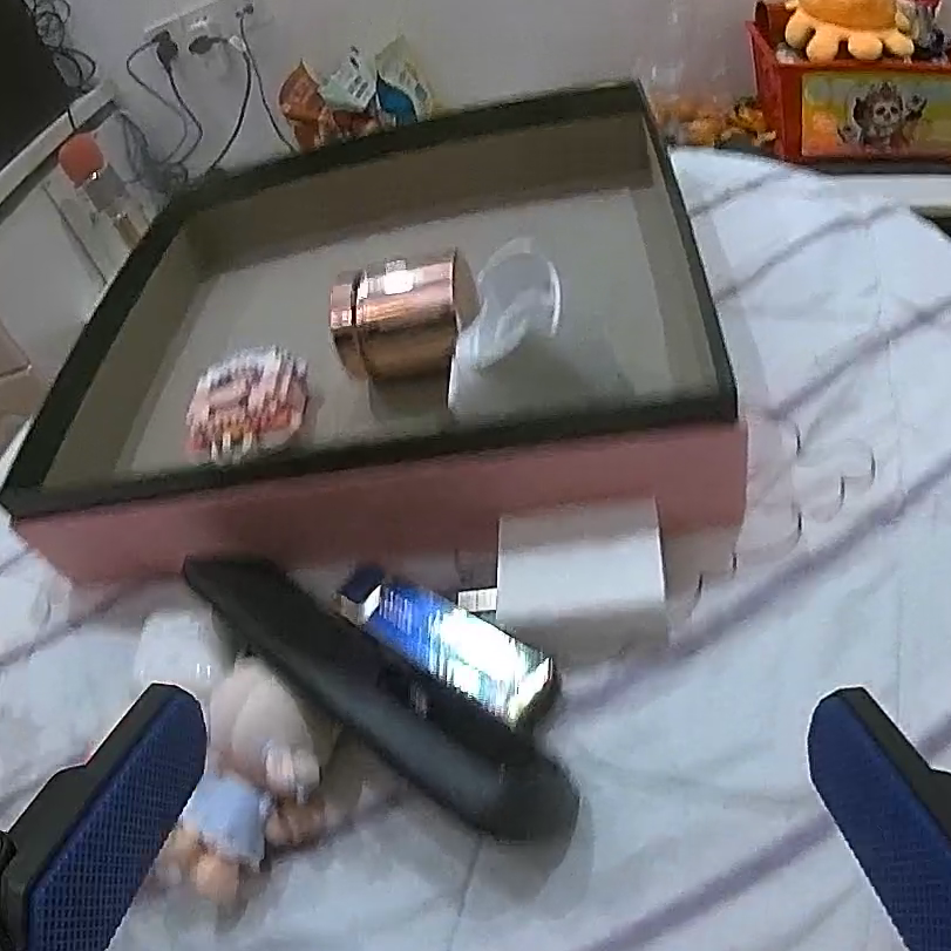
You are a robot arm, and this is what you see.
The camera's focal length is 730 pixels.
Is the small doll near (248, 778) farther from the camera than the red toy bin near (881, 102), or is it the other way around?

red toy bin

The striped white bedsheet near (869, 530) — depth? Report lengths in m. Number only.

0.209

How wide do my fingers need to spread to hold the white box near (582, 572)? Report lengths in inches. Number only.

1.9

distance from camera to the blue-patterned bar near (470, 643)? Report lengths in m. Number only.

0.211

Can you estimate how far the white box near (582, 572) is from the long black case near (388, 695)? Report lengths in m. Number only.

0.065

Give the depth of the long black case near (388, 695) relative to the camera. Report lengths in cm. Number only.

18.3

